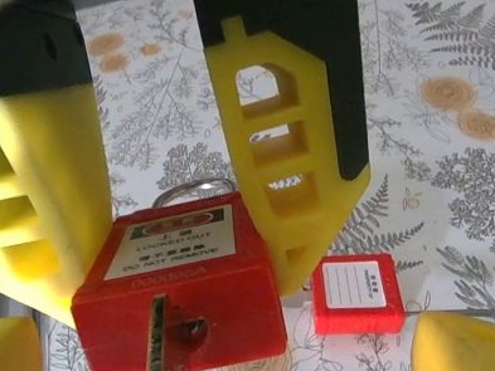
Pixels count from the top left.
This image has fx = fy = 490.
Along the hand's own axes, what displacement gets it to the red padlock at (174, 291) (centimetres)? 1.0 to the left, 1.1 up and 0.1 forward
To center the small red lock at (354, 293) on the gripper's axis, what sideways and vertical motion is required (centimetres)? 7.0 to the right and 10.4 down
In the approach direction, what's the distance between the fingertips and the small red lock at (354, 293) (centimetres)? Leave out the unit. 13.2
